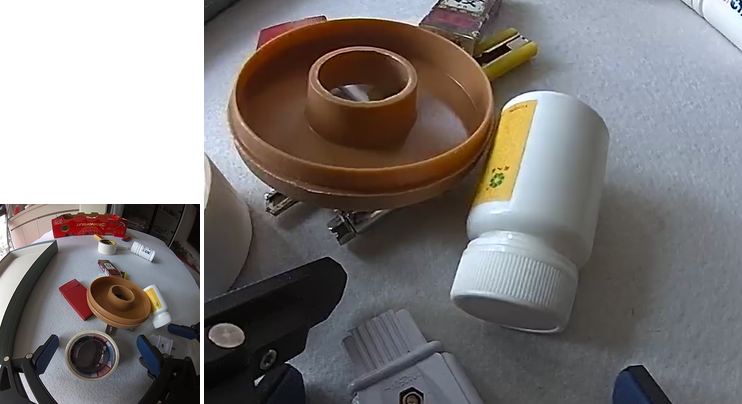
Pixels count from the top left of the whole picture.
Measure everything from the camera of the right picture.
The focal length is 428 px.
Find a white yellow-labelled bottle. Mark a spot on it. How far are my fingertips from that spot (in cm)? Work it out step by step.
Where the fingertips would meet: pixel (462, 369), depth ≈ 12.9 cm
White yellow-labelled bottle: pixel (534, 201), depth ≈ 10.0 cm
Ahead = object depth - fingertip depth = 10.0 - 12.9 = -2.9 cm
Right of the fingertips ≈ 1.7 cm
Down from the fingertips ≈ -4.8 cm
Distance = sqrt(ahead^2 + right^2 + down^2) = sqrt((-2.9)^2 + 1.7^2 + (-4.8)^2) = 5.9 cm
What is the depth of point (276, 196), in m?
0.14
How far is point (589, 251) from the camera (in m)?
0.11
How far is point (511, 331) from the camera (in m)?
0.12
